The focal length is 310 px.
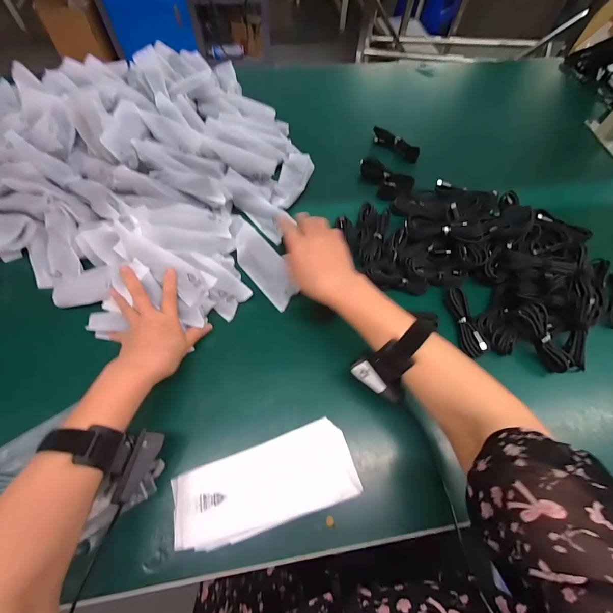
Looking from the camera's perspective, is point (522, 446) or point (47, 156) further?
point (47, 156)

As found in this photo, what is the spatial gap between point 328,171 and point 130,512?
2059 mm

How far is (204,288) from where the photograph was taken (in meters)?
0.446

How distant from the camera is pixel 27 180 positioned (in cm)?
50.0

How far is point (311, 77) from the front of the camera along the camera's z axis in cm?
164.9

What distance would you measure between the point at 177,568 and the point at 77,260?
43.2cm

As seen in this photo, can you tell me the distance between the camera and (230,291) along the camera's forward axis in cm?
45.8

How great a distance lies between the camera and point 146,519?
356 mm

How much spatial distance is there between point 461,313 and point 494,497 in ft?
0.924

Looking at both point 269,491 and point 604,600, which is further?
point 269,491

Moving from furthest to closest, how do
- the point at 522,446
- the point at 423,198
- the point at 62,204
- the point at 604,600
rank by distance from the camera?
1. the point at 423,198
2. the point at 62,204
3. the point at 522,446
4. the point at 604,600

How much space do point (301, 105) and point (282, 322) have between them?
1.707 m

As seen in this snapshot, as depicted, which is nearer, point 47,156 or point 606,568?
point 606,568

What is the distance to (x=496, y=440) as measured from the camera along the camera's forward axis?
26.2cm

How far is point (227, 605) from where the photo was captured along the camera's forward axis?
0.383 meters

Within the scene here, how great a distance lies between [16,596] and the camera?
0.695 feet

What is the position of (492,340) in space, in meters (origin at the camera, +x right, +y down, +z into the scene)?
(0.274, 0.050, 0.458)

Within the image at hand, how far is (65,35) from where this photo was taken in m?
1.604

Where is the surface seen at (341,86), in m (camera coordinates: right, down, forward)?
(0.196, -1.235, 1.740)

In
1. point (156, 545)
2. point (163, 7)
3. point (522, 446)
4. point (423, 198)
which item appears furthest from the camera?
point (163, 7)

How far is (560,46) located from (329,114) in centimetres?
131.5

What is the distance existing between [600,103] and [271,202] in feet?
3.013

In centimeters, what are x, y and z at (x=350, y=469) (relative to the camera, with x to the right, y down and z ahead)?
(5.3, 19.7, 37.5)
